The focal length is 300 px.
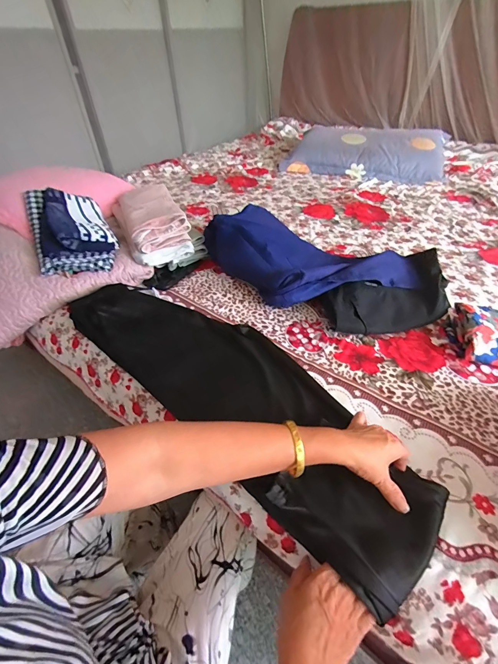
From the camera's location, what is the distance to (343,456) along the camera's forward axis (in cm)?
33.9

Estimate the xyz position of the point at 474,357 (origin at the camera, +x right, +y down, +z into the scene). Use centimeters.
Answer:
(41.4, 4.7, 55.2)

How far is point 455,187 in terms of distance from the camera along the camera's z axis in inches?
46.85

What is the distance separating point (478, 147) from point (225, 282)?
56.09 inches

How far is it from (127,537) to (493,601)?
1.753 feet

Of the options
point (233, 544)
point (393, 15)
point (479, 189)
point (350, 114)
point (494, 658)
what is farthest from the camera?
point (350, 114)

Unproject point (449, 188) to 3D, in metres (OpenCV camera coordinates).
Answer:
(0.789, -0.563, 1.184)

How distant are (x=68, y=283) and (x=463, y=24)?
1791mm

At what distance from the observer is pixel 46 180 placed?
797 millimetres

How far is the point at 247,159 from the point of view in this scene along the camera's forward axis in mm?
1456

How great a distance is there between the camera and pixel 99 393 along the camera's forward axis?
571mm

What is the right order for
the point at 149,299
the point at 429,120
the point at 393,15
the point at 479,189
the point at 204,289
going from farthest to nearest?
the point at 429,120 > the point at 393,15 > the point at 479,189 > the point at 204,289 > the point at 149,299

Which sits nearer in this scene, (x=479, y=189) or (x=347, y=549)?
(x=347, y=549)

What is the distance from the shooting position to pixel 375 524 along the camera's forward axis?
36.3 cm

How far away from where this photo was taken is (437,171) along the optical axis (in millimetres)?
1241

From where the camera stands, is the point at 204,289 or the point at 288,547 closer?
the point at 288,547

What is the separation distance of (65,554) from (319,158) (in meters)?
1.52

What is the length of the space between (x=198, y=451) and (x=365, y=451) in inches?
7.60

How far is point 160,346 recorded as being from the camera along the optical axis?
0.56m

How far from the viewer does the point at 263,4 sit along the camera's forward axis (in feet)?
5.08

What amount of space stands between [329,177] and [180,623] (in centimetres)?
144.1

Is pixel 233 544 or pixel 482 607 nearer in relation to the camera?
pixel 482 607

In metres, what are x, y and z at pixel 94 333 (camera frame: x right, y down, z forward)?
(-0.308, 0.003, 0.599)
